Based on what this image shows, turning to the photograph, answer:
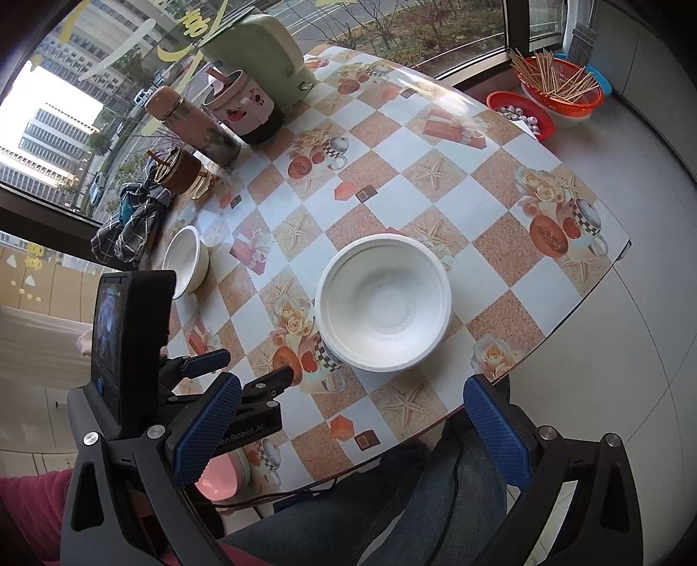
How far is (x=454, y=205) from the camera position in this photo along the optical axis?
272mm

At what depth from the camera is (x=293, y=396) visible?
305 mm

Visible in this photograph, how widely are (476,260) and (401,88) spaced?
311mm

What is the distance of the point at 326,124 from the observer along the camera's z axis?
371 millimetres

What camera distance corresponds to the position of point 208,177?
1.494 feet

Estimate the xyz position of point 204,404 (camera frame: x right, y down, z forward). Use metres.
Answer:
(-0.051, 0.037, 0.079)

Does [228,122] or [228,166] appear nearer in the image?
[228,122]

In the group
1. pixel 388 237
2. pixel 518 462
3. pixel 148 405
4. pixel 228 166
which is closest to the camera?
pixel 518 462

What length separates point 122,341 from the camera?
3.31 inches

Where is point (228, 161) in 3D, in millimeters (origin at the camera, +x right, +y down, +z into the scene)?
(-243, -272, 448)

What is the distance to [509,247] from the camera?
24.2 cm

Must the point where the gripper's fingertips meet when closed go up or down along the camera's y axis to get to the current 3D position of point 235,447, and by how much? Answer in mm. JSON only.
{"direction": "down", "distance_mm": 48}

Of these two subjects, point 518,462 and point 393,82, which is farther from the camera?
point 393,82

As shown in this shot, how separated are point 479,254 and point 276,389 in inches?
9.05

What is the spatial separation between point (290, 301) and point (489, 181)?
28.3 cm

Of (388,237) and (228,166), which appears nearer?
(388,237)

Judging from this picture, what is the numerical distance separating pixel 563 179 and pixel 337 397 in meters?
0.372

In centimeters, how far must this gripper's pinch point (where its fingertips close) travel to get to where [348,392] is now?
16.6

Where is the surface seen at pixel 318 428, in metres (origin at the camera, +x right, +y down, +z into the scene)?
(-0.037, 0.152, 0.285)

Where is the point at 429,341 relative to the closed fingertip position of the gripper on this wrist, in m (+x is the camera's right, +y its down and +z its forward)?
(0.066, 0.001, 0.090)

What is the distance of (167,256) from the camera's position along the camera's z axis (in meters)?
0.408

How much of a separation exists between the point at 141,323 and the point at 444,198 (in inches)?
11.81

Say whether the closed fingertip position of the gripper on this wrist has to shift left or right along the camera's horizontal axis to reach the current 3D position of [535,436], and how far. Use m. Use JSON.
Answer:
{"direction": "right", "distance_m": 0.056}

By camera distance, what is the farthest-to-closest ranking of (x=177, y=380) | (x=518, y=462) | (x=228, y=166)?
1. (x=228, y=166)
2. (x=177, y=380)
3. (x=518, y=462)

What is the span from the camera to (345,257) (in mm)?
255

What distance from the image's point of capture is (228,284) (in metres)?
0.380

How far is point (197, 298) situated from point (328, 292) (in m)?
0.279
